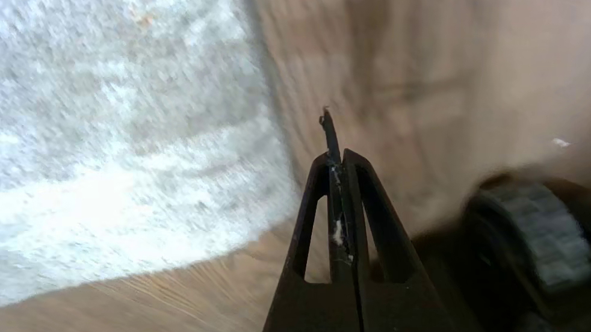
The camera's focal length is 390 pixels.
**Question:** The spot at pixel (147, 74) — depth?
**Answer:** About 0.230 m

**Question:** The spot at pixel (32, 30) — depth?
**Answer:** About 0.198 m

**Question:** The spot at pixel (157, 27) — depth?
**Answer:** About 0.214 m

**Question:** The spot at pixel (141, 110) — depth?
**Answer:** About 0.244 m

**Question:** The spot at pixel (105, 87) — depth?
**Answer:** About 0.226 m

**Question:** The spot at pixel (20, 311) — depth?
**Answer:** About 0.324 m

